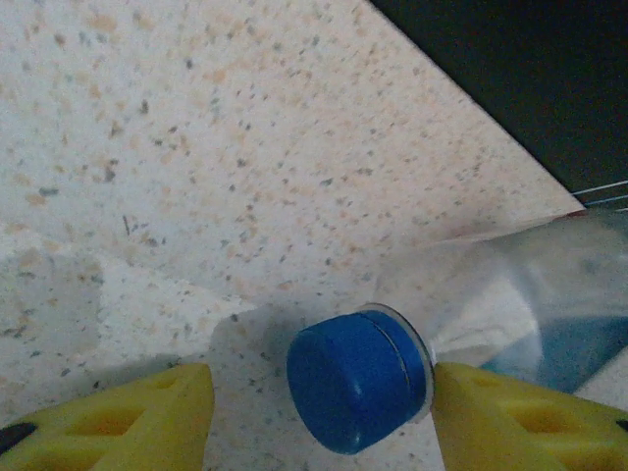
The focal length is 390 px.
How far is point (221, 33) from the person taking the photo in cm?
11.7

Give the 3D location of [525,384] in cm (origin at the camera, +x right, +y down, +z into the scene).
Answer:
(4.2, 2.9, 7.6)

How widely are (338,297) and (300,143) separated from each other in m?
0.053

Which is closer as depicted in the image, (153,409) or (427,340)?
(153,409)

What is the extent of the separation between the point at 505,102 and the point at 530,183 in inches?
2.17

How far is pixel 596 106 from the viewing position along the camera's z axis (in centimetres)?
18.8

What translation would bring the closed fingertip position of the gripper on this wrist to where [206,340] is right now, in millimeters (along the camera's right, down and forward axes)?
(-30, -8, 9)

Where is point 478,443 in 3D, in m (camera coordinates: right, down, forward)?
(0.029, 0.037, 0.069)

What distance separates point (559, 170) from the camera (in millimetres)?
240

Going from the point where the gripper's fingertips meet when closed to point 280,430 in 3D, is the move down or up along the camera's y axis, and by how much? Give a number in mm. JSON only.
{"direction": "down", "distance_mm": 21}

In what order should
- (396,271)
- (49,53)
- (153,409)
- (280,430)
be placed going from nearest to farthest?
(153,409) < (49,53) < (280,430) < (396,271)

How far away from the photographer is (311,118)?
0.133m

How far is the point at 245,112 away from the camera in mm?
118

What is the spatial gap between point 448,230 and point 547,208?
105 mm

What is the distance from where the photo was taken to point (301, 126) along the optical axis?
0.427ft

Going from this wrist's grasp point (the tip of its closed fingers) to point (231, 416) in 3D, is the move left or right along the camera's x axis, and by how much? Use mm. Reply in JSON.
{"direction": "left", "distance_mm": 24}

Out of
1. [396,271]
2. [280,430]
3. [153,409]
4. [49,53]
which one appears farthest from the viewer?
[396,271]

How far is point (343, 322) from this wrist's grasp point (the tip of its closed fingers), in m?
0.015

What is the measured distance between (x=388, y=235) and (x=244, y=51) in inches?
3.21

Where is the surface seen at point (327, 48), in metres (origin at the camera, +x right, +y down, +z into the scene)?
(0.004, -0.071, 0.142)

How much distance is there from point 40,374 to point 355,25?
154 mm

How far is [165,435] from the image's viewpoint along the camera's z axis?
6.6 centimetres

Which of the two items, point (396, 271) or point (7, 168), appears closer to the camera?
point (7, 168)

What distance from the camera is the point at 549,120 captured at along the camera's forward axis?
203mm

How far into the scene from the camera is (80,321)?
0.281 ft

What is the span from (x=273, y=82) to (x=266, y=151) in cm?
2.4

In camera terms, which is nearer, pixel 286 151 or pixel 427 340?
pixel 427 340
